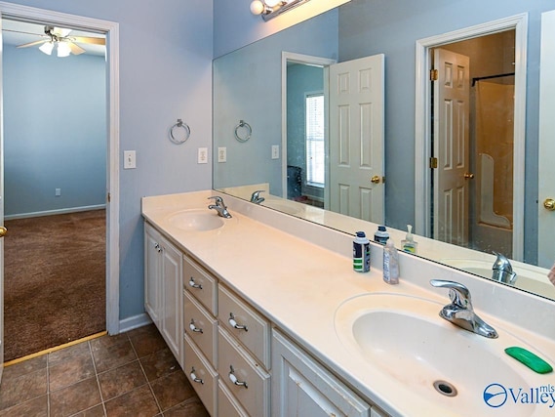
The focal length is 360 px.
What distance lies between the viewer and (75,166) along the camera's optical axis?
5990 mm

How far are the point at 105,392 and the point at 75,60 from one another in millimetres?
5654

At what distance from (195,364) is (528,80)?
5.30 ft

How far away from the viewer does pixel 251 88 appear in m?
2.43

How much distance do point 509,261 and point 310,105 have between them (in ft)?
3.91

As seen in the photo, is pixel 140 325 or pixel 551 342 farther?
pixel 140 325

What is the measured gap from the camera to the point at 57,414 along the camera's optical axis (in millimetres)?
1646

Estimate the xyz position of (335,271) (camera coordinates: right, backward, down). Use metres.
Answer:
(0.22, -1.38, 0.24)

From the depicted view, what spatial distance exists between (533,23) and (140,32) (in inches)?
80.8

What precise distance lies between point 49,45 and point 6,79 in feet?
5.44

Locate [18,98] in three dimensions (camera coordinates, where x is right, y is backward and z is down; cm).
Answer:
(-387, -530, -164)

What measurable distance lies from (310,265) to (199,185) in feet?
4.63

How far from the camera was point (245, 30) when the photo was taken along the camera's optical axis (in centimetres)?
227

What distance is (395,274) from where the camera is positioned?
1.27 m

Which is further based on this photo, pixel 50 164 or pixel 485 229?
pixel 50 164

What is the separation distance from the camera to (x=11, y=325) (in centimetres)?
240

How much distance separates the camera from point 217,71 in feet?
8.29

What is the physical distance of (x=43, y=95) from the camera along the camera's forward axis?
18.1 ft

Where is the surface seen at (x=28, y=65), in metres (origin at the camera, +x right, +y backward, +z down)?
(-3.73, -5.33, -2.14)

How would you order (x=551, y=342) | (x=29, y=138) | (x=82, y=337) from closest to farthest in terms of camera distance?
1. (x=551, y=342)
2. (x=82, y=337)
3. (x=29, y=138)

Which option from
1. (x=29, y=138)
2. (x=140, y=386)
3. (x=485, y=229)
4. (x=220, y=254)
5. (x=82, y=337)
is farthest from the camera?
(x=29, y=138)

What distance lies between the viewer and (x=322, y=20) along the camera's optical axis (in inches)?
69.0

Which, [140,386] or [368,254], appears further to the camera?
[140,386]
